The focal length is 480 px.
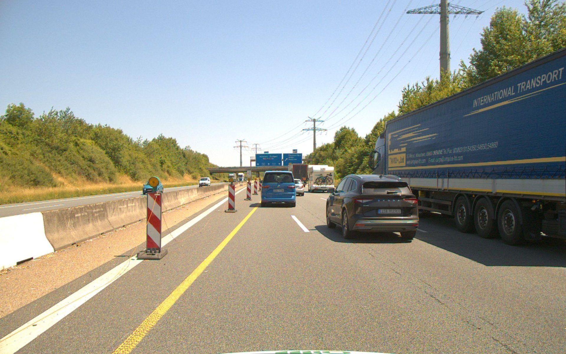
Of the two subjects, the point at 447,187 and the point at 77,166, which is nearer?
the point at 447,187

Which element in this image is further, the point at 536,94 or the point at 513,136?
the point at 513,136

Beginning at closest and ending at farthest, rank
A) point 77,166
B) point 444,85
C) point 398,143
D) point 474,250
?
1. point 474,250
2. point 398,143
3. point 444,85
4. point 77,166

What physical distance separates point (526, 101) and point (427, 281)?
5.81 metres

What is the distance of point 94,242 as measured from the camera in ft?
37.2

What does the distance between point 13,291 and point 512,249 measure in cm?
969

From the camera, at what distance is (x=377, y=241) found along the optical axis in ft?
38.0

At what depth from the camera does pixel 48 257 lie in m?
9.24

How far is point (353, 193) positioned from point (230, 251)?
145 inches

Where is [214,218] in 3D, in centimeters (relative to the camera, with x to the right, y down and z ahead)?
(-275, 160, 1790)

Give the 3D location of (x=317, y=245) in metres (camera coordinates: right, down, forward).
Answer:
(0.69, 1.57, 11.06)

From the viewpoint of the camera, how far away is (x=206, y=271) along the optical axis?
7899 millimetres

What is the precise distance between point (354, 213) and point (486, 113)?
4658mm

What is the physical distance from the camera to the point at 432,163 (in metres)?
16.3

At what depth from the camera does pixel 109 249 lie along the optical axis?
33.4 feet

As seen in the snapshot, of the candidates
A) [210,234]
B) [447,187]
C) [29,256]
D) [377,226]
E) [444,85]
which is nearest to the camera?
[29,256]

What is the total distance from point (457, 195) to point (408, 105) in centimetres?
5280

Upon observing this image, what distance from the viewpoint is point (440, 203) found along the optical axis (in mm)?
15965

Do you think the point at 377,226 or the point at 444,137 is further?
the point at 444,137

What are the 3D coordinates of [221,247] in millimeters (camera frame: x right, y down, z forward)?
(-1451, 1536, 10404)

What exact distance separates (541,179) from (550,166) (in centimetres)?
42

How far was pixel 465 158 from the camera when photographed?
13.9m

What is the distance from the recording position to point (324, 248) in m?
10.5
